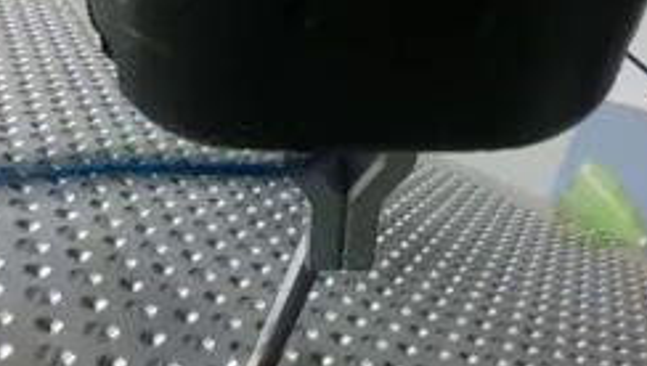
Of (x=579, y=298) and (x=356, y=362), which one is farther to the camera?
(x=579, y=298)

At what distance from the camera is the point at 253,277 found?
0.285 m

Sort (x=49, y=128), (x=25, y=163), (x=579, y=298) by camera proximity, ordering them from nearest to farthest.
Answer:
(x=25, y=163) < (x=49, y=128) < (x=579, y=298)

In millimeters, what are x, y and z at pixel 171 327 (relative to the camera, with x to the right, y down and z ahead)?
(-44, 42, 229)

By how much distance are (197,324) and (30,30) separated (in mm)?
319

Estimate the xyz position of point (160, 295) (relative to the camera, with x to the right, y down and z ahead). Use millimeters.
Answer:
(-50, 35, 245)

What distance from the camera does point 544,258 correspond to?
1.564 ft

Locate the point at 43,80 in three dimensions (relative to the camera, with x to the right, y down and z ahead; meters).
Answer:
(-0.141, -0.051, 0.402)

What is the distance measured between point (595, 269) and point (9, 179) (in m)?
0.361

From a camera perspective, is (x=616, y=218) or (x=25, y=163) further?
(x=616, y=218)

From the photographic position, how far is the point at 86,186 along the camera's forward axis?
0.302m

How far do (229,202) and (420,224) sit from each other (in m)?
0.132

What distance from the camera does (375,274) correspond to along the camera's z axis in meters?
0.339

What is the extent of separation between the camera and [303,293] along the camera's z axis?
8.34 inches

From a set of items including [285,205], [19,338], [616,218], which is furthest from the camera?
[616,218]

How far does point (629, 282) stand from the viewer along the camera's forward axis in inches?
19.92

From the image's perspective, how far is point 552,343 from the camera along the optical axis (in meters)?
0.346

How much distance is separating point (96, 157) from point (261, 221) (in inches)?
2.91

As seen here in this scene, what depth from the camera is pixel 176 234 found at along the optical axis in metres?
0.296

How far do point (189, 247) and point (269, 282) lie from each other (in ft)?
0.102

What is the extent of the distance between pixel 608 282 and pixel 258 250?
0.855 feet

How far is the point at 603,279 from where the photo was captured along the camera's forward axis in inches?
19.23

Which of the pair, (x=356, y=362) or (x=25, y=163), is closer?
(x=356, y=362)
